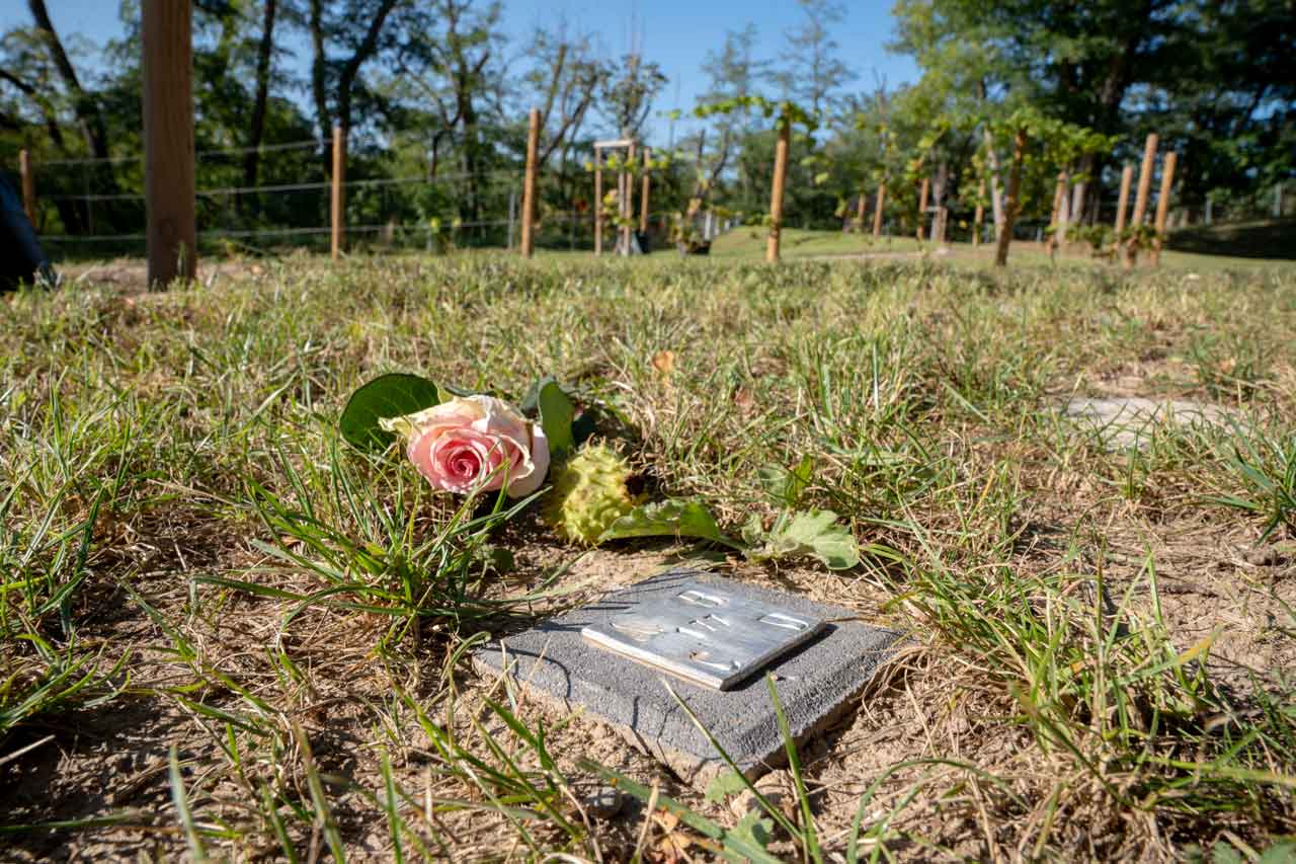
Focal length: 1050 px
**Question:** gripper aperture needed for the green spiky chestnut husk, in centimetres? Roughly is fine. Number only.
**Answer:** 6

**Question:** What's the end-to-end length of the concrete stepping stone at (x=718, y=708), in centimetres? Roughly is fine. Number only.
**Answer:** 16

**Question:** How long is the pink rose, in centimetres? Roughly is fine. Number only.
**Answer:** 9

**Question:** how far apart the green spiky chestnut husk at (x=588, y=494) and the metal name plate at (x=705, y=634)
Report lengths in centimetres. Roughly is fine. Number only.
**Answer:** 14

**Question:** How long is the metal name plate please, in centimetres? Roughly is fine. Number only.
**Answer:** 10

